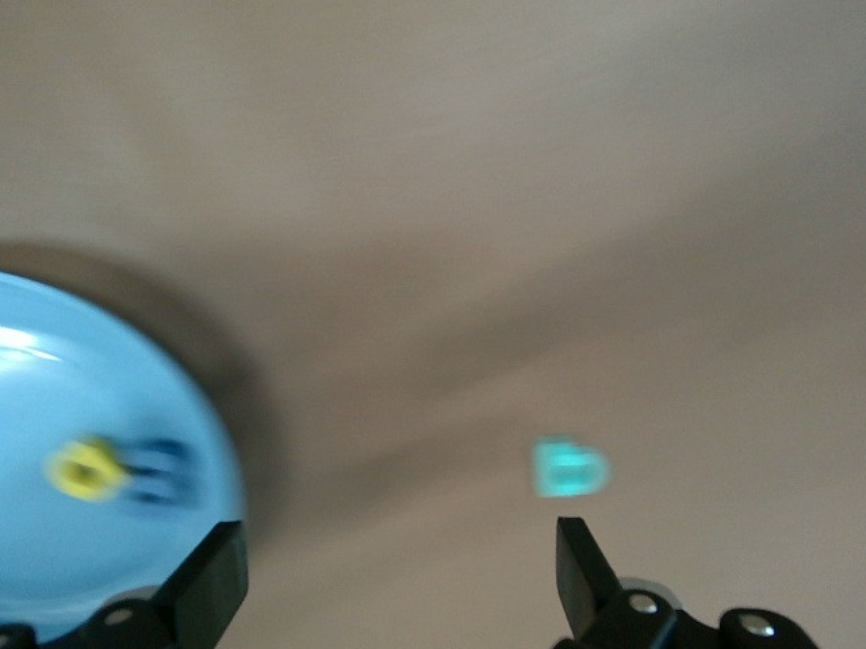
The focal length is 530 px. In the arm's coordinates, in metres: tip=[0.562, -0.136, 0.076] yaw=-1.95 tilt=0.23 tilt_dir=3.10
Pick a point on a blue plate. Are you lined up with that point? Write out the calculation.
Blue plate: pixel (83, 377)
Where the gripper would land: (400, 410)
Offset right in the picture ≈ -0.133 m
Offset up in the picture ≈ 0.027 m
Picture right, in the arm's axes = (cos(yaw), sin(yaw)) = (cos(-1.95), sin(-1.95)) = (-0.370, -0.929)
Picture up, in the arm's axes = (-sin(yaw), cos(yaw)) = (0.929, -0.370)
Move = offset right × picture right + offset up × picture up = -0.133 × (-0.370, -0.929) + 0.027 × (0.929, -0.370) = (0.074, 0.114) m
Goal = tip + move = (0.562, -0.136) + (0.074, 0.114) = (0.636, -0.022) m
Length of the move = √(0.074² + 0.114²) = 0.136 m
Lined up (within 0.02 m)? 0.136 ≥ 0.02, so no
